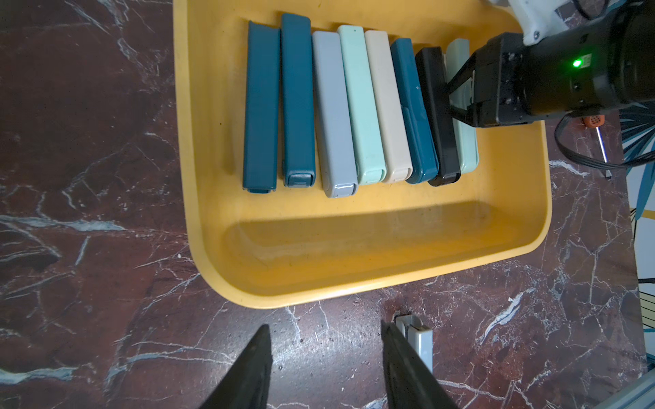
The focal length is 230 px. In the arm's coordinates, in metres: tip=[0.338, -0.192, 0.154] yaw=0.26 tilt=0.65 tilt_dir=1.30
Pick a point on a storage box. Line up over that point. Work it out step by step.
Storage box: at (319, 291)
Going straight down, the gripper lands at: (291, 290)
Offset right in the picture ≈ 0.019 m
Offset up in the picture ≈ -0.002 m
Picture right, in the arm's axes = (cos(yaw), sin(yaw)) = (cos(0.26), sin(0.26)) = (0.966, 0.257)
Picture up, in the arm's axes = (-sin(yaw), cos(yaw)) = (-0.257, 0.966)
Move = offset right · picture right + offset up · picture up = 0.019 · (0.966, 0.257) + (-0.002) · (-0.257, 0.966) = (0.019, 0.003) m
Goal = tip + move = (0.338, -0.192) + (0.019, 0.003) = (0.357, -0.189) m
Distance to move = √(0.019² + 0.003²) = 0.019 m
Lined up before the move (within 0.02 m)? 0.019 < 0.02, so yes
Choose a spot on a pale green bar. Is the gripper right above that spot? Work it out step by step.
Pale green bar: at (468, 152)
Going straight down, the gripper lands at: (291, 290)
Offset right in the picture ≈ 0.204 m
Offset up in the picture ≈ 0.116 m
Picture right, in the arm's axes = (cos(yaw), sin(yaw)) = (cos(0.26), sin(0.26)) = (0.966, 0.257)
Picture up, in the arm's axes = (-sin(yaw), cos(yaw)) = (-0.257, 0.966)
Move = offset right · picture right + offset up · picture up = 0.204 · (0.966, 0.257) + 0.116 · (-0.257, 0.966) = (0.167, 0.164) m
Goal = tip + move = (0.338, -0.192) + (0.167, 0.164) = (0.505, -0.028) m
Distance to move = √(0.167² + 0.164²) = 0.234 m
Lined up (within 0.02 m)? 0.234 ≥ 0.02, so no
